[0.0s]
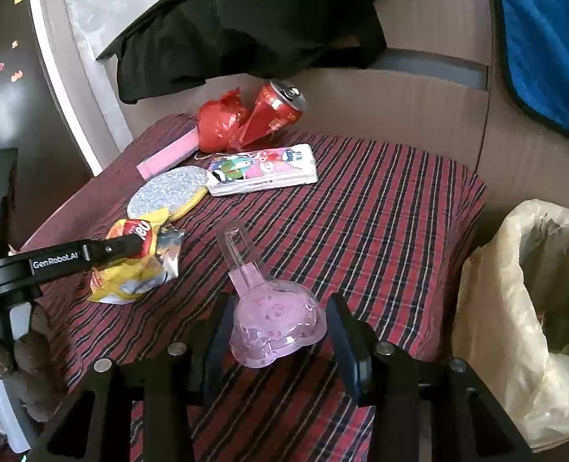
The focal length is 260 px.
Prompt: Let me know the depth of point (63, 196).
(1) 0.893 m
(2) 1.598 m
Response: (2) 1.598 m

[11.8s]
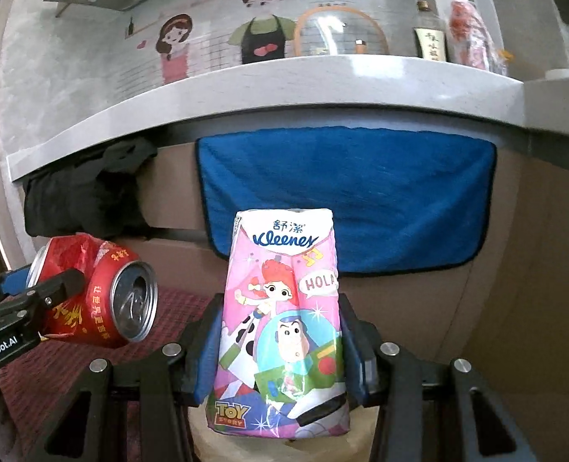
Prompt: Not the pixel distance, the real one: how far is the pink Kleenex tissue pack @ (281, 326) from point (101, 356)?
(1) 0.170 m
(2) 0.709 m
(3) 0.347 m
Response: (3) 0.347 m

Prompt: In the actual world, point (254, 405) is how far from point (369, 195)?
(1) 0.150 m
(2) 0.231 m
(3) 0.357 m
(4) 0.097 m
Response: (2) 0.231 m

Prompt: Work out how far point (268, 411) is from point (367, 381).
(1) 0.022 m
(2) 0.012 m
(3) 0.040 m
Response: (3) 0.040 m

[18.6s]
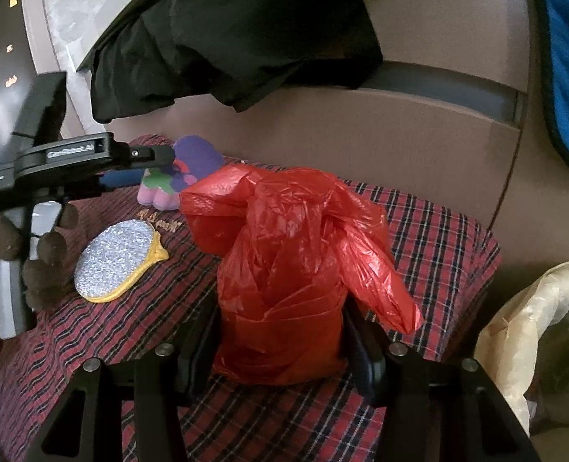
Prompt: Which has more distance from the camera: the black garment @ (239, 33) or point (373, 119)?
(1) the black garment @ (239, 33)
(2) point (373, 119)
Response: (2) point (373, 119)

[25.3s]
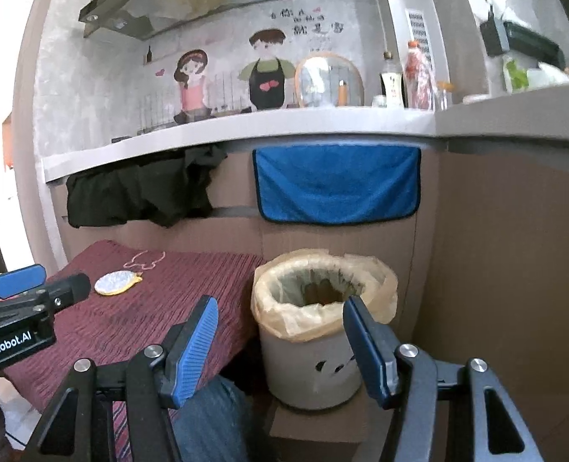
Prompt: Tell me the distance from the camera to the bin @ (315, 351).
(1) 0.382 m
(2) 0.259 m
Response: (1) 0.382 m

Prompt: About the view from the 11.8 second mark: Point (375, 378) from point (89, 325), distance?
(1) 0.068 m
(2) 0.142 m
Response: (2) 0.142 m

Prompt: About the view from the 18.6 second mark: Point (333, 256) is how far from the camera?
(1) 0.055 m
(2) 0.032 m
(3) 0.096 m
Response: (3) 0.096 m

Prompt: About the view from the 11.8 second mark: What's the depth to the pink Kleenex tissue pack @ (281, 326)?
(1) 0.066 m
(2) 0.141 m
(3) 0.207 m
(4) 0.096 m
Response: (4) 0.096 m

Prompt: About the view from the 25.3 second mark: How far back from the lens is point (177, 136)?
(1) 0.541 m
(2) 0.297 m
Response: (1) 0.541 m

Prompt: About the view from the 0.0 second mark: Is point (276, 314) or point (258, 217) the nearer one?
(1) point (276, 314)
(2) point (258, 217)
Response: (1) point (276, 314)

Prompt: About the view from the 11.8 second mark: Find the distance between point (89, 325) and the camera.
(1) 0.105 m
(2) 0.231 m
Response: (1) 0.105 m

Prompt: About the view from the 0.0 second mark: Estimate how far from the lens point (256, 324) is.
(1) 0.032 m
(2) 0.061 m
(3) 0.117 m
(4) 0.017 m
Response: (3) 0.117 m

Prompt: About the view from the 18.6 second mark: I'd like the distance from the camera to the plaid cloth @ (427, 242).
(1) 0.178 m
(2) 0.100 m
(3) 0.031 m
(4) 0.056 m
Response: (1) 0.178 m

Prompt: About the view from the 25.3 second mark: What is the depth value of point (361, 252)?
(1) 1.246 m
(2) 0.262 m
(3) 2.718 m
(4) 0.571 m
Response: (4) 0.571 m

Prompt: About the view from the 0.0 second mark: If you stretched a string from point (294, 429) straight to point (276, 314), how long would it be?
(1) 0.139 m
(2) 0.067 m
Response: (2) 0.067 m

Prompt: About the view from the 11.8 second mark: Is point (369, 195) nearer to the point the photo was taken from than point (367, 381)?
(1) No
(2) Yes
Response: (1) No

